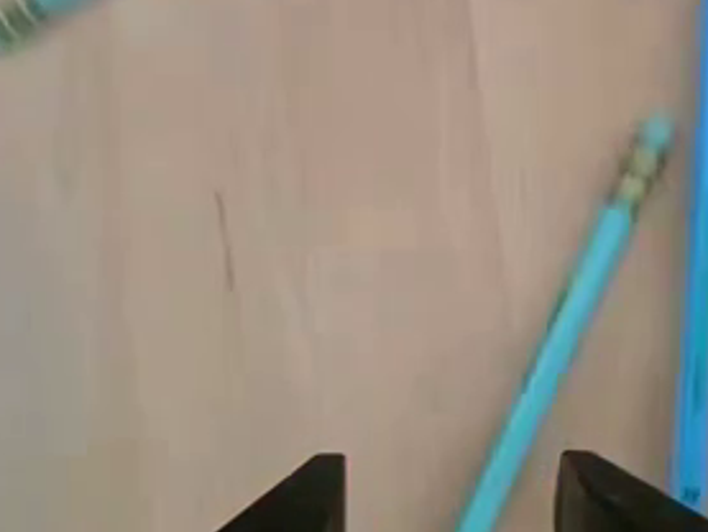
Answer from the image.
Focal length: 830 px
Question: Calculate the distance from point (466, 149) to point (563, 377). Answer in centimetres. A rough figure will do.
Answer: 6

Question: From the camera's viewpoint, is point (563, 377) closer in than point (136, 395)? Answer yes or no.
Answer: Yes.

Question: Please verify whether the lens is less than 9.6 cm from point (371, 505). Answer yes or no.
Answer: No.

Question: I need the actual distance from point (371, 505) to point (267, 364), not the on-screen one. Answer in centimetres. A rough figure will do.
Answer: 4

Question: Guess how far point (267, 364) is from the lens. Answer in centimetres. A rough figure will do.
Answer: 20

